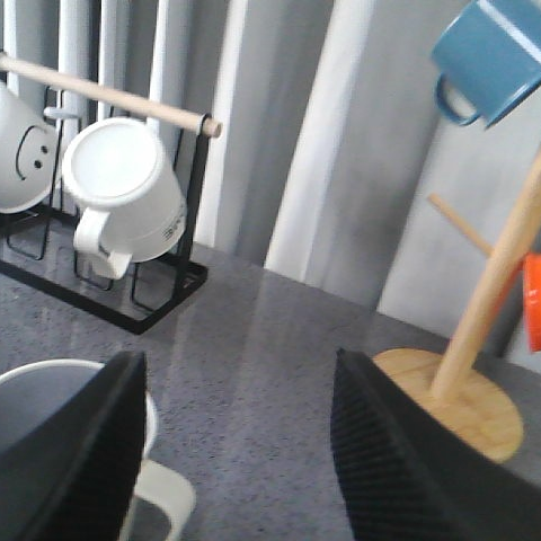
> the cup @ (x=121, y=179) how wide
My estimate is 7.3 cm.
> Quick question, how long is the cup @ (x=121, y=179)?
It measures roughly 11.6 cm.
